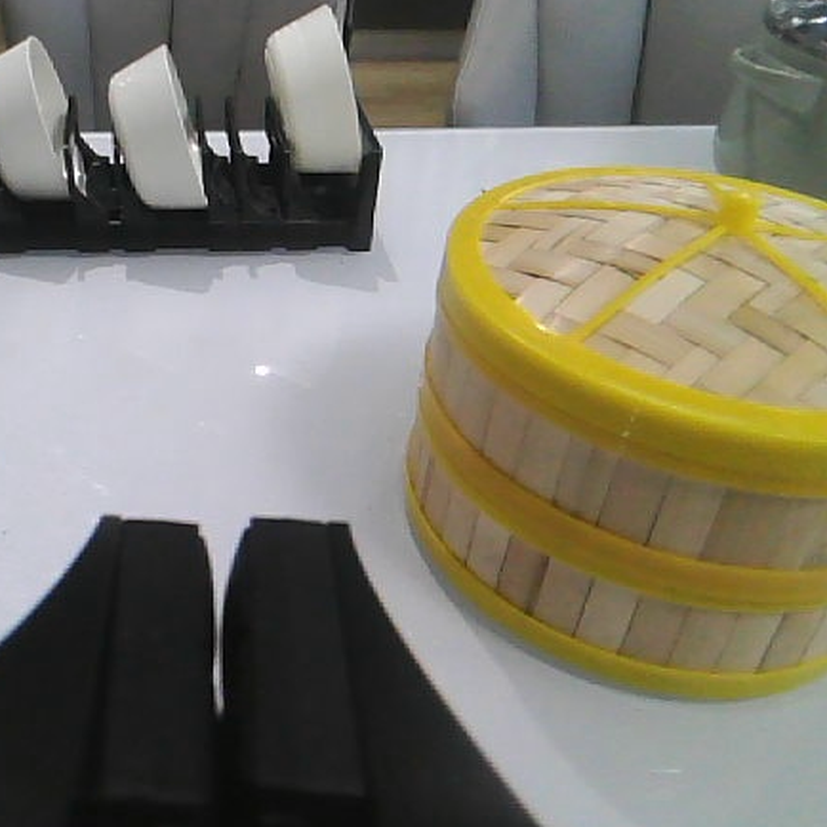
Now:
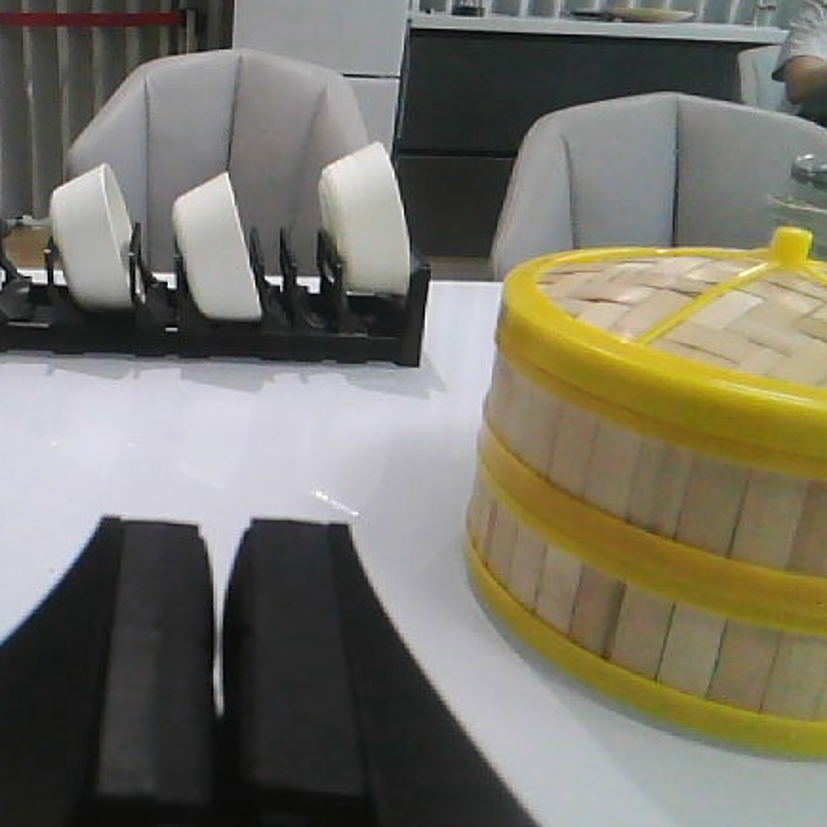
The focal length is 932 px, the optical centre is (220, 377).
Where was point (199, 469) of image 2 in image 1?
[147, 395]
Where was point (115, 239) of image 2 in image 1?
[47, 128]
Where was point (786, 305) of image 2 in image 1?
[726, 290]
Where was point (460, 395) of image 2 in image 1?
[409, 286]
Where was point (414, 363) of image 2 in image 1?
[365, 246]
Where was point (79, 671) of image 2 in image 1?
on the gripper
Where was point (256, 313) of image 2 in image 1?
[201, 201]
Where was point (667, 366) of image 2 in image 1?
[600, 372]
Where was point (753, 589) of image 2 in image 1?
[666, 573]
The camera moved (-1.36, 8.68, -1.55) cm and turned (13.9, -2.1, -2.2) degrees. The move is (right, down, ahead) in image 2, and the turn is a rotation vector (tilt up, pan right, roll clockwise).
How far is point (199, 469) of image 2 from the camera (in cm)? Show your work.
Same point in image 1: (147, 395)
Lens distortion: small
Corrected for the turn = (147, 395) rotated by (-13.9, 2.1, 2.2) degrees = (174, 624)
Parallax in y = 624 - 469 = 155 px
Pixels from centre = 624 - 377 = 247 px
Depth = (focal length · move down - pixels from centre · move ahead) / parallax = (932 · 8.68 - 247 · (-1.55)) / 155 = (8089.76 - (-382.85)) / 155 = 8472.61 / 155 = 54.7 cm
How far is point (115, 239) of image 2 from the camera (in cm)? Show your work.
Same point in image 1: (47, 128)
Lens distortion: small
Corrected for the turn = (47, 128) rotated by (-13.9, 2.1, 2.2) degrees = (93, 355)
Parallax in y = 355 - 239 = 116 px
Pixels from centre = 355 - 377 = -22 px
Depth = (focal length · move down - pixels from centre · move ahead) / parallax = (932 · 8.68 - (-22) · (-1.55)) / 116 = (8089.76 - 34.1) / 116 = 8055.66 / 116 = 69.4 cm
